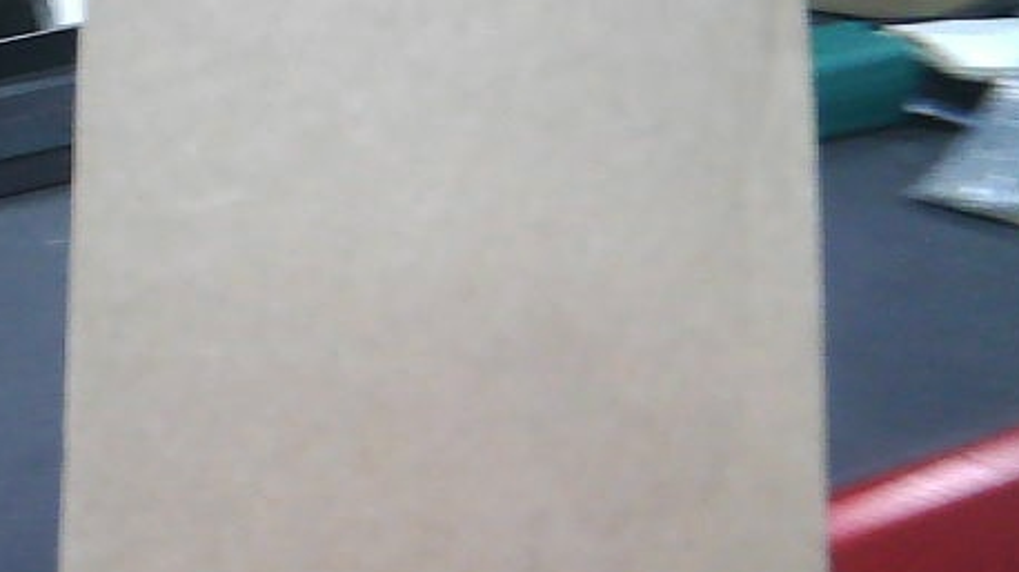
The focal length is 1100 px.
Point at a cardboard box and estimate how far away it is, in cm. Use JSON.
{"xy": [443, 488], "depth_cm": 7.5}
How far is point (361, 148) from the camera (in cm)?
7.7
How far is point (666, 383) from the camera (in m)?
0.07
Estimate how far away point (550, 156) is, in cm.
7.6
